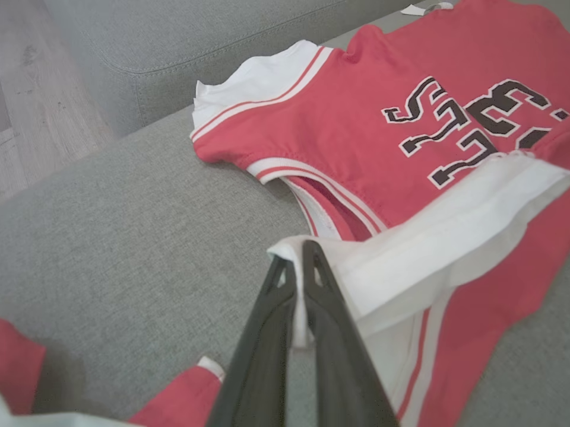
The 3D distance between the point at (158, 232) and the point at (161, 299) comes to 0.046 m.
The distance of the point at (186, 271) from the point at (416, 375) is about 0.134 m.
The distance from the camera to the point at (46, 202) is 0.225 m.
The distance from the camera to the point at (186, 271) is 0.173 m.
From the lens, the point at (158, 232) is about 0.191 m away.
Along the camera's viewing axis, the point at (161, 299) is 0.166 m out.
The distance between the camera and the point at (416, 375) comes out to 0.127 m.
Taking depth into account, the point at (117, 194) and the point at (46, 202) are 0.061 m apart.
